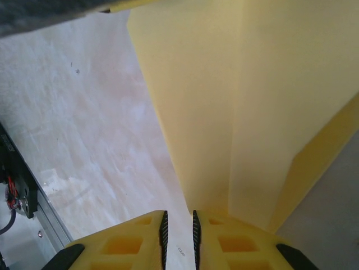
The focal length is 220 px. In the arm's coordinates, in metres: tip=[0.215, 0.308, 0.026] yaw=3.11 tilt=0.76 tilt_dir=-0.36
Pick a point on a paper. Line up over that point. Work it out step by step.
Paper: pixel (252, 112)
Spot straight below the gripper: (203, 205)
Offset right in the picture ≈ 0.021 m
Offset up in the picture ≈ 0.046 m
Picture right, in the arm's axes = (cos(yaw), sin(yaw)) = (cos(3.11), sin(3.11)) = (-1.000, 0.032)
Picture up, in the arm's axes = (-sin(yaw), cos(yaw)) = (-0.032, -1.000)
Move = offset right × picture right + offset up × picture up = 0.021 × (-1.000, 0.032) + 0.046 × (-0.032, -1.000) = (-0.022, -0.045) m
Goal = tip + move = (0.215, 0.308) + (-0.022, -0.045) = (0.193, 0.263) m
Distance to move = √((-0.022)² + (-0.045)²) = 0.050 m
Lined up before moving (within 0.02 m)? 0.050 ≥ 0.02, so no
